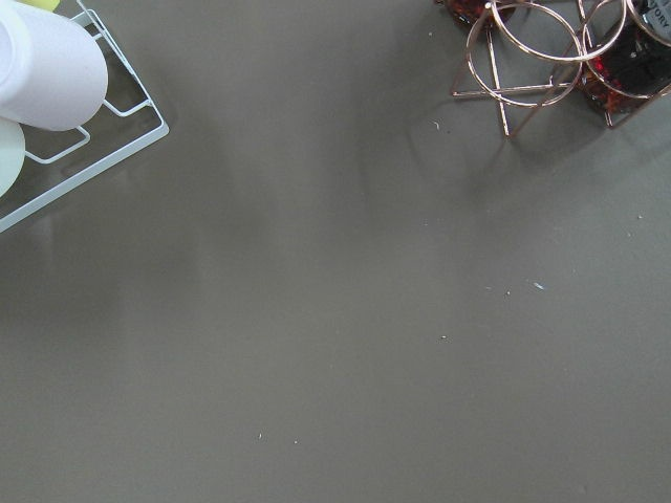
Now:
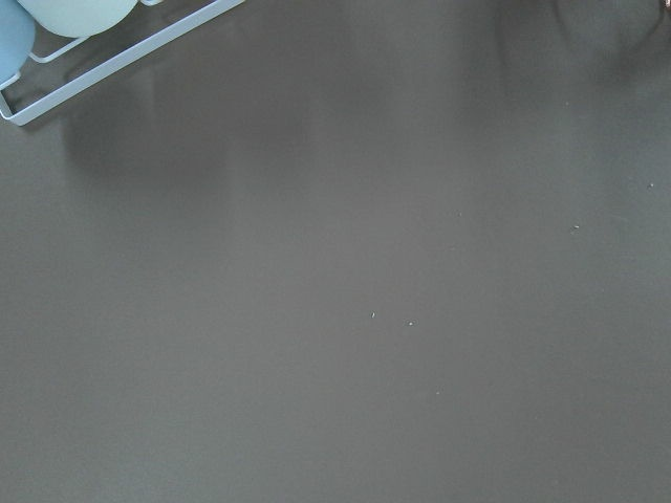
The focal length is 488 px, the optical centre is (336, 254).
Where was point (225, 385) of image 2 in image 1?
out of view
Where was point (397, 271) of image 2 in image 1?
[281, 391]
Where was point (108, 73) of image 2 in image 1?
[11, 224]
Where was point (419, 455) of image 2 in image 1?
out of view
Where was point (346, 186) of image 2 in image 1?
[230, 313]
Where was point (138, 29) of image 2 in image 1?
[39, 183]
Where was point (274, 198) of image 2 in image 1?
[163, 329]
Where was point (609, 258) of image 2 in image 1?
[476, 364]
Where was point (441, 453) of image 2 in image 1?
out of view
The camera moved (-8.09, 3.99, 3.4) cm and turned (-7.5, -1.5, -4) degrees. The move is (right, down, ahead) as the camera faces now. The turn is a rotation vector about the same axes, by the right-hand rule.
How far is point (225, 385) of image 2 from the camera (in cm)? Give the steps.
In image 1: out of view, so can't triangulate
Estimated depth ~ 34.5 cm
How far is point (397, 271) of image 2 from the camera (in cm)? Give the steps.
In image 1: (281, 391)
Lens distortion: small
With the camera's turn undone = (281, 391) rotated by (7.5, 1.5, 4) degrees = (288, 320)
Disparity in x = 288 - 397 = -109 px
Pixels from centre = 288 - 336 = -48 px
Depth = (focal length * move right - pixels from centre * move ahead) / disparity = (488 * (-8.09) - (-48) * 3.4) / (-109) = (-3947.92 - (-163.2)) / (-109) = -3784.72 / (-109) = 34.7 cm
